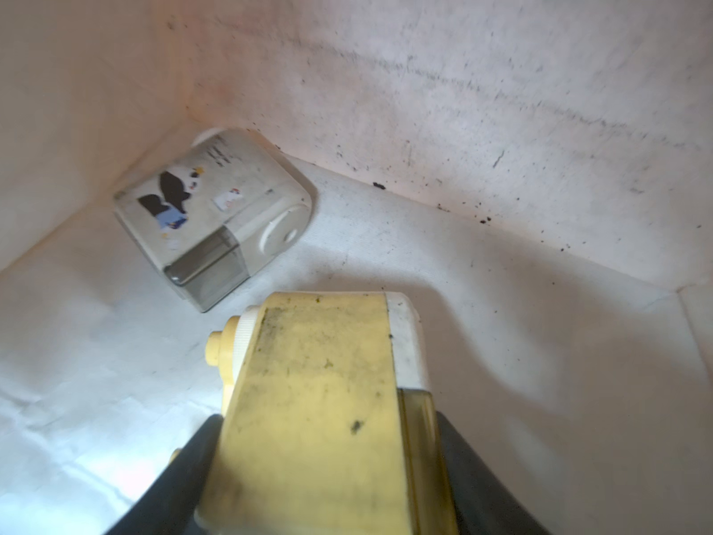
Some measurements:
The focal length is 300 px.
Would pushing the yellow-and-white sharpener @ <329, 372> away from the panda-print pencil sharpener @ <213, 214> send it rightward in this image? Yes
If the two were slid sideways, each keeping its distance from the camera, until they overlapped in the picture, which of the panda-print pencil sharpener @ <213, 214> or the yellow-and-white sharpener @ <329, 372> would be partly hidden? The panda-print pencil sharpener
After flipping this image so left swaps with right, is the panda-print pencil sharpener @ <213, 214> on the right or left? Right
Would the yellow-and-white sharpener @ <329, 372> need a longer hook than the panda-print pencil sharpener @ <213, 214> to pull it in to the camera? No
